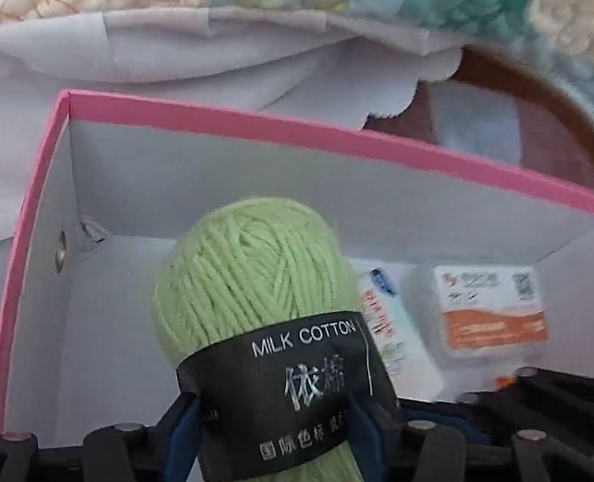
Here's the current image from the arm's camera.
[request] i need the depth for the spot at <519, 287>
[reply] 28.3 centimetres.
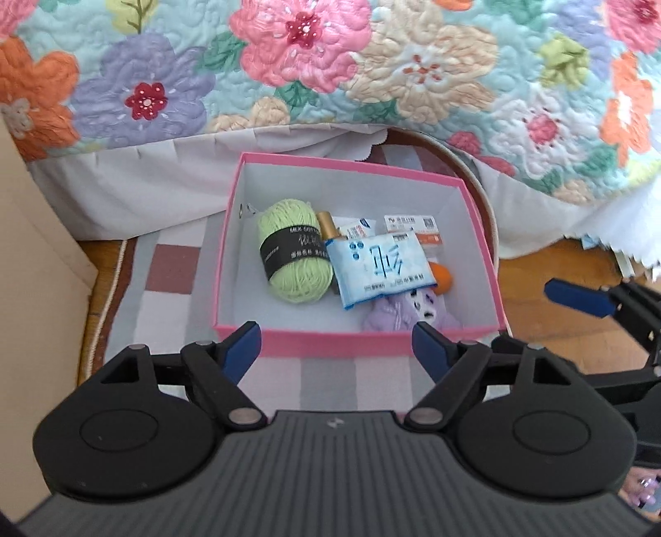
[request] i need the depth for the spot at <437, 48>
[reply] 23.0 centimetres.
